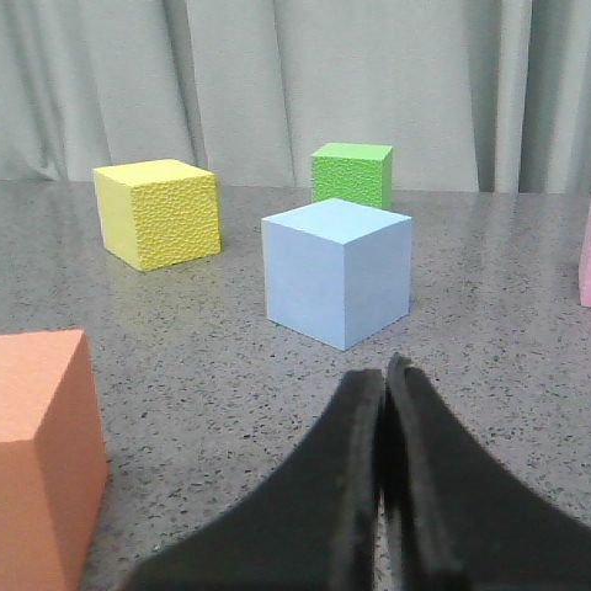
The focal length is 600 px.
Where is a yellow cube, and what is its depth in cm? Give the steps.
Location: (158, 213)
Endpoints: (100, 222), (218, 207)
Apparent size = sqrt((218 - 100)^2 + (222 - 207)^2) = 119 px
Real size: about 8.5 cm
Depth = focal length * real size / apparent size = 600 * 8.5 / 119 = 42.9 cm
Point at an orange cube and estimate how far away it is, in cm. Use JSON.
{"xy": [36, 450], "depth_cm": 15.5}
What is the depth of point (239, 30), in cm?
57.9
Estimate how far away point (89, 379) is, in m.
0.207
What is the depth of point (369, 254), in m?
0.316
